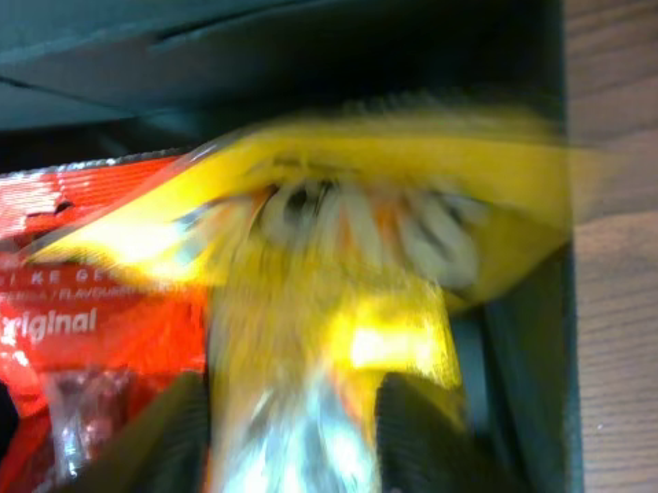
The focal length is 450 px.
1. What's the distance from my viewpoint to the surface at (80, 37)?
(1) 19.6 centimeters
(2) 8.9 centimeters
2
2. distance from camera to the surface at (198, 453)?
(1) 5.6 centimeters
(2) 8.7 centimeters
2
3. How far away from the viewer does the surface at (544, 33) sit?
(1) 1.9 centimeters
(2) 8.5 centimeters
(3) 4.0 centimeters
2
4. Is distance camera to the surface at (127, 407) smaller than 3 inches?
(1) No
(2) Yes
1
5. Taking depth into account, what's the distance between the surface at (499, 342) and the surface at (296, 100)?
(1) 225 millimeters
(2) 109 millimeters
2
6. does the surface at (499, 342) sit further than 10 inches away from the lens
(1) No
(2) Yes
1
